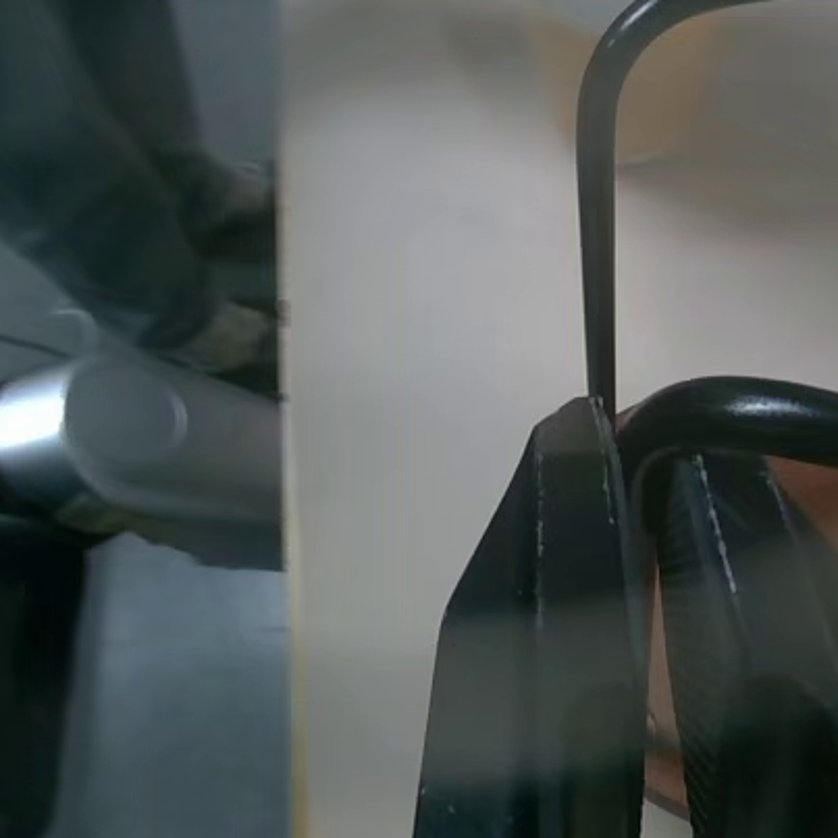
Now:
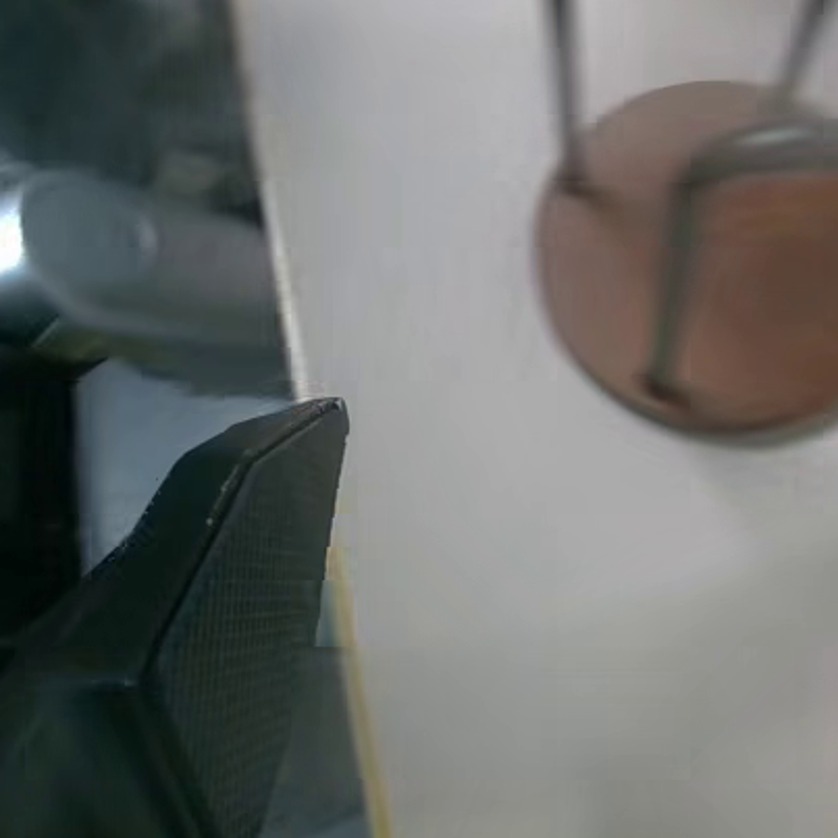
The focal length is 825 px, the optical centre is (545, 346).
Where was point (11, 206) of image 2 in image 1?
[58, 384]
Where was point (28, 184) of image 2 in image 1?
[77, 362]
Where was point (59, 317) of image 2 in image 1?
[85, 491]
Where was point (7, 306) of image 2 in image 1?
[38, 479]
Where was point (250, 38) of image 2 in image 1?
[289, 267]
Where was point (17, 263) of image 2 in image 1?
[55, 438]
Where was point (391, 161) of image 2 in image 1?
[402, 391]
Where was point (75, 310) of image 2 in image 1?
[102, 486]
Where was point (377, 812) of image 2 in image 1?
out of view
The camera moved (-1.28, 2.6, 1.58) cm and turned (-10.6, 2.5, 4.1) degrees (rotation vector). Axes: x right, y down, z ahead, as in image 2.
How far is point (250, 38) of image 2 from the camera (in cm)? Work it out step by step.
In image 1: (289, 267)
Lens distortion: small
With the camera's turn undone = (289, 267) rotated by (10.6, -2.5, -4.1) degrees = (228, 127)
Disparity in y = 127 - 38 = 89 px
Pixels from centre = 127 - 346 = -219 px
Depth = (focal length * move down - pixels from centre * move ahead) / disparity = (825 * 2.6 - (-219) * 1.58) / 89 = (2145 - (-346.02)) / 89 = 2491.02 / 89 = 28.0 cm
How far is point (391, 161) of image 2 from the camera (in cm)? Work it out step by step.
In image 1: (402, 391)
Lens distortion: small
With the camera's turn undone = (402, 391) rotated by (10.6, -2.5, -4.1) degrees = (362, 249)
Disparity in y = 249 - 161 = 88 px
Pixels from centre = 249 - 346 = -97 px
Depth = (focal length * move down - pixels from centre * move ahead) / disparity = (825 * 2.6 - (-97) * 1.58) / 88 = (2145 - (-153.26)) / 88 = 2298.26 / 88 = 26.1 cm
